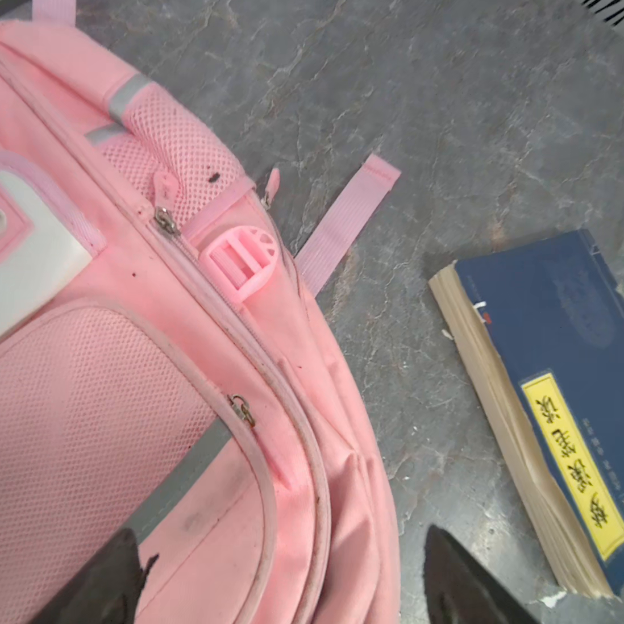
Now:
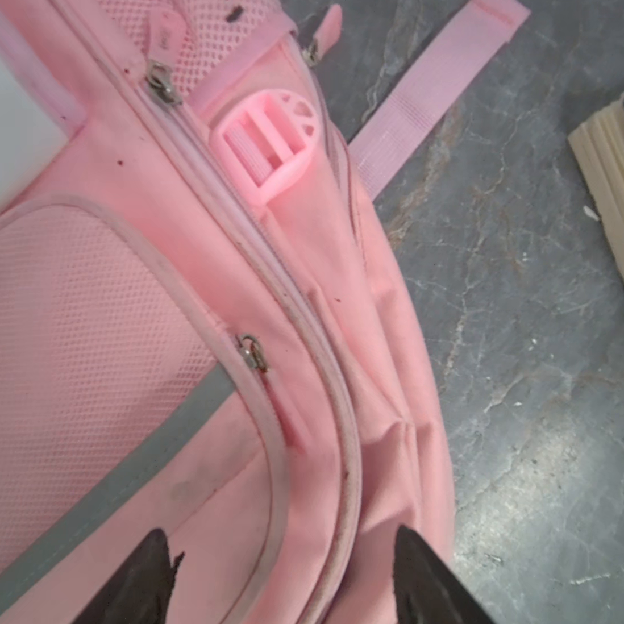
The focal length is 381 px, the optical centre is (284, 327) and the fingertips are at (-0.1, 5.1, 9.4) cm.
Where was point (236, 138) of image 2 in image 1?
[219, 257]
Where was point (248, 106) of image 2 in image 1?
[227, 236]
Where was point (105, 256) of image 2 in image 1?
[126, 342]
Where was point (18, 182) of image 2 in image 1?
[51, 291]
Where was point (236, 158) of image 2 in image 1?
[220, 271]
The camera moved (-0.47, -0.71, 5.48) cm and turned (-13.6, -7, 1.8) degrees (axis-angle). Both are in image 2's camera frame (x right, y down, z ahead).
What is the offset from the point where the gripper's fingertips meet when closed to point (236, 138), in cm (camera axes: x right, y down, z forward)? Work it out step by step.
In image 1: (219, 257)
Lens distortion: small, but non-square pixels can throw off triangulation
Depth ≈ 13.3 cm
Right of the camera ≈ -1.7 cm
Down from the camera ≈ -6.2 cm
From the fingertips = (right, down, depth) - fingertips = (-1.7, -6.2, 13.3) - (-0.1, 5.1, 9.4) = (-1.6, -11.3, 3.9) cm
Is that point where the fingertips would close? no
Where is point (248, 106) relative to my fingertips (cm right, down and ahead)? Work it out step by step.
In image 1: (227, 236)
Lens distortion: small, but non-square pixels can throw off triangulation
Depth ≈ 13.8 cm
Right of the camera ≈ -1.3 cm
Down from the camera ≈ -7.5 cm
From the fingertips = (right, down, depth) - fingertips = (-1.3, -7.5, 13.8) - (-0.1, 5.1, 9.4) = (-1.2, -12.6, 4.4) cm
Is that point where the fingertips would close? no
